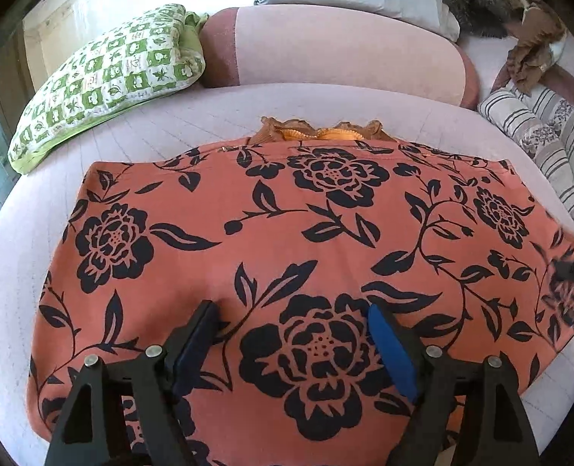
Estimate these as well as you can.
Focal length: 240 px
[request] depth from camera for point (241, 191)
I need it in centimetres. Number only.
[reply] 16.5
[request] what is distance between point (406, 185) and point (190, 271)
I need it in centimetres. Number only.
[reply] 17.2
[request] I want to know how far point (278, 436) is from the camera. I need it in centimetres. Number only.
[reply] 7.2
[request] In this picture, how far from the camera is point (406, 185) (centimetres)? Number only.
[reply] 17.1
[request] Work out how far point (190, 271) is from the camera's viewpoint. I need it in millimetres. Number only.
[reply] 123
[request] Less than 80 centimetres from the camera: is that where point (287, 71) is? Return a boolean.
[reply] true
